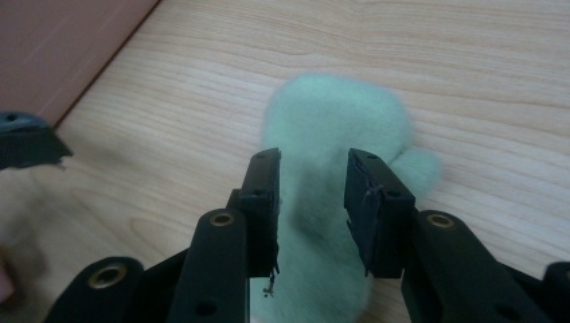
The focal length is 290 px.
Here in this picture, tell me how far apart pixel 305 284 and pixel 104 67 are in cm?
21.1

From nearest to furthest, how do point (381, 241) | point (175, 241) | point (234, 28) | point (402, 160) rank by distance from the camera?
point (381, 241)
point (402, 160)
point (175, 241)
point (234, 28)

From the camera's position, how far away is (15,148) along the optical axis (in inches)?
4.26

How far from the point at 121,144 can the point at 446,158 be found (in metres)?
0.18

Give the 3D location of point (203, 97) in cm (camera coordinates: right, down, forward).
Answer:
(-5.0, -3.9, 18.1)

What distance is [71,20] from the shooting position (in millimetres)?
178

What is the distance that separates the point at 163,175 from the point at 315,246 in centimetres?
10.5

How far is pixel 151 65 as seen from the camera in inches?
7.96

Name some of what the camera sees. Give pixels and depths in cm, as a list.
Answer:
- flat green mitten [330,135]: 10.8 cm

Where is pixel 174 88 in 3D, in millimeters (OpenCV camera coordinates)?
(-72, -47, 189)

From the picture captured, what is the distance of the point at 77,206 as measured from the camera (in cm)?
16.6

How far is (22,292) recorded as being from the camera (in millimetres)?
151

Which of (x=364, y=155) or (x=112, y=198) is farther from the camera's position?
(x=112, y=198)

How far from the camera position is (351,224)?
90mm

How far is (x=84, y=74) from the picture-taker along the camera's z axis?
19.7cm

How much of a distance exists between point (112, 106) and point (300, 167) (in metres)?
0.15

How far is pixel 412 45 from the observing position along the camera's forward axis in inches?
6.52
